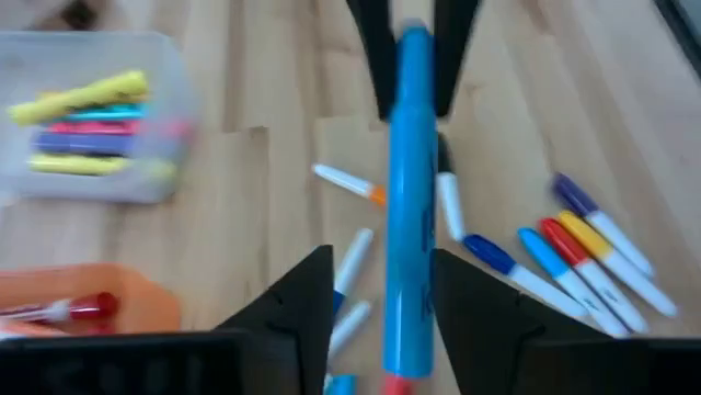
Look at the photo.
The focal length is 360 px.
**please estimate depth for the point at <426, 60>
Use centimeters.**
12.1

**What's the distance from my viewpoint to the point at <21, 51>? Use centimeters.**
30.7

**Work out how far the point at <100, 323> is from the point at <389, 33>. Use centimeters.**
27.3

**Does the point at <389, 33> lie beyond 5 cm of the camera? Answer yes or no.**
Yes.

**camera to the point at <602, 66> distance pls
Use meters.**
0.307

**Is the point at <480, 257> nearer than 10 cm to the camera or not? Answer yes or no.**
No.

